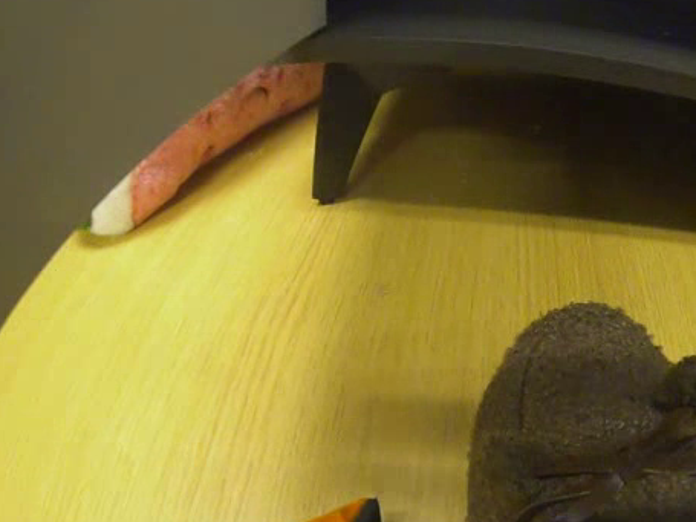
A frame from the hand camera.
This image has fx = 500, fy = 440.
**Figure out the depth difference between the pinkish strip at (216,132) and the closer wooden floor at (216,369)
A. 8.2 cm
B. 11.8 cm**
B

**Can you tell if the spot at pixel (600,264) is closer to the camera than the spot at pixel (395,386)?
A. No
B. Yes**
A

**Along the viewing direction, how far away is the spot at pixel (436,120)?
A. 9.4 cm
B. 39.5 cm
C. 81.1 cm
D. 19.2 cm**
B

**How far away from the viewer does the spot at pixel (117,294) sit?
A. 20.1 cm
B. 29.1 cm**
B

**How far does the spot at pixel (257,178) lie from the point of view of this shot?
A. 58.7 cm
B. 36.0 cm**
B

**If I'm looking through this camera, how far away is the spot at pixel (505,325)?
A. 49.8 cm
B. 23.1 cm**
B

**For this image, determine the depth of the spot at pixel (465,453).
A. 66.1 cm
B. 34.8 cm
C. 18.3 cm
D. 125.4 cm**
C

